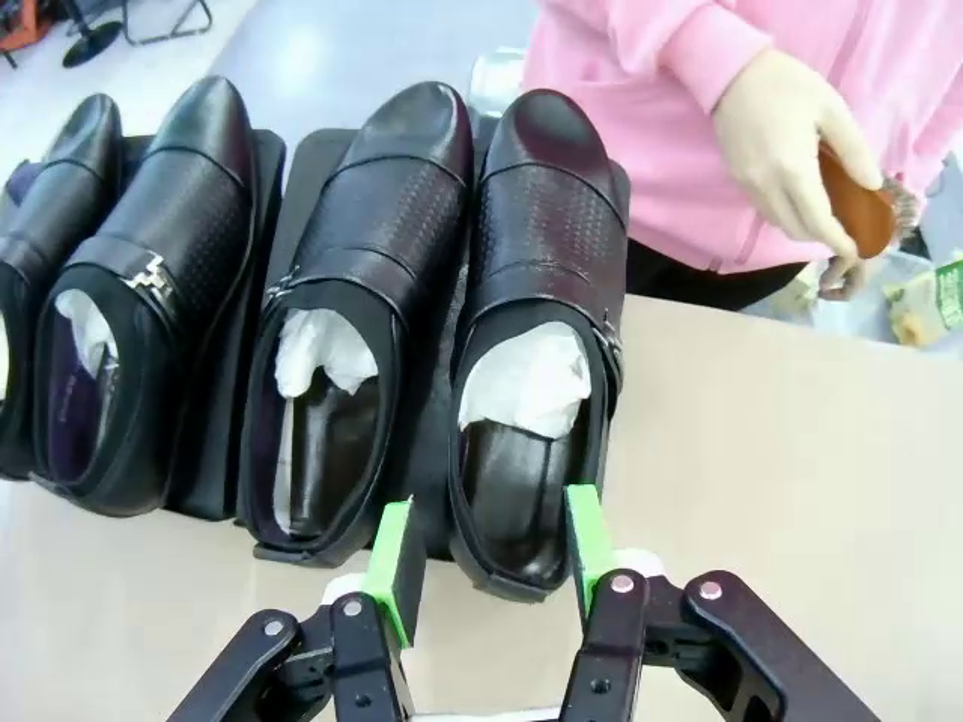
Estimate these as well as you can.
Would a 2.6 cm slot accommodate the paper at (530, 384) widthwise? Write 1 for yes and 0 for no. 0
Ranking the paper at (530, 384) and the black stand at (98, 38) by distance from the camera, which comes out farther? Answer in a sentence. In terms of distance to the camera, between the paper at (530, 384) and the black stand at (98, 38) the larger belongs to the black stand.
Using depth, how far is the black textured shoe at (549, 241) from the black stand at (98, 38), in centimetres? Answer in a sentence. The segment joining the black textured shoe at (549, 241) and the black stand at (98, 38) has a length of 293.4 cm.
